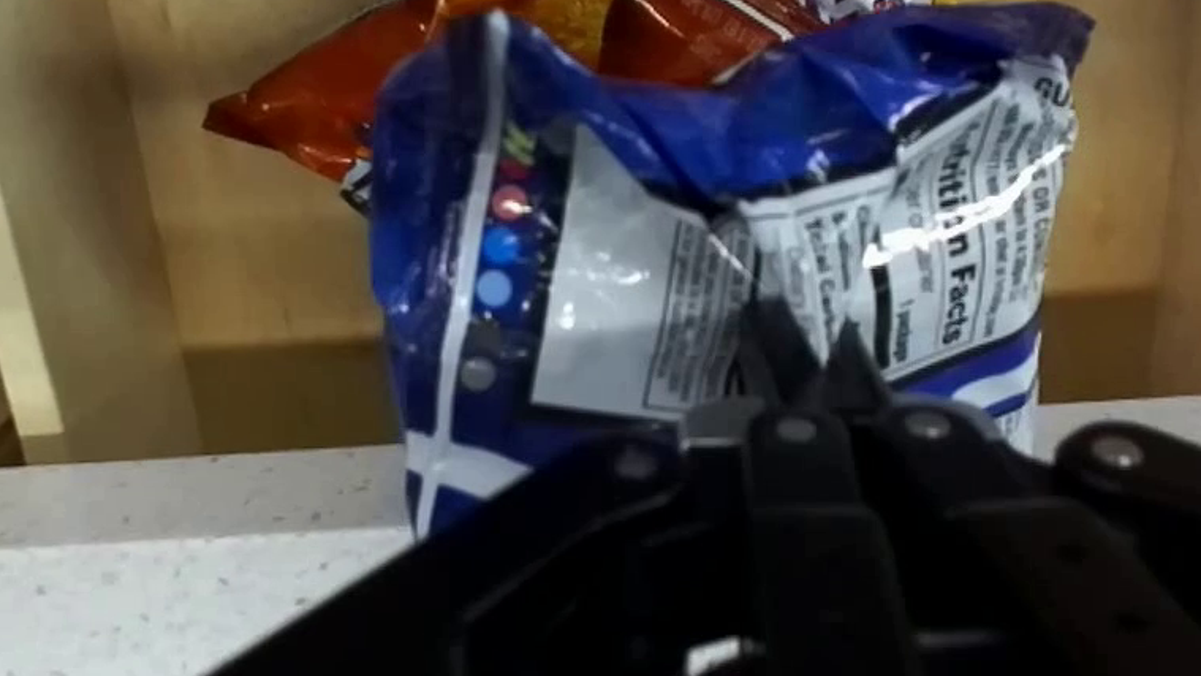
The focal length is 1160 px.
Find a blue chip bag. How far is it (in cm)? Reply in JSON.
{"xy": [600, 206], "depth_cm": 15.3}
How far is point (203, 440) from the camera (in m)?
0.424
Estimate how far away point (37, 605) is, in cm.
25.6
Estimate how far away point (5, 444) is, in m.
0.354
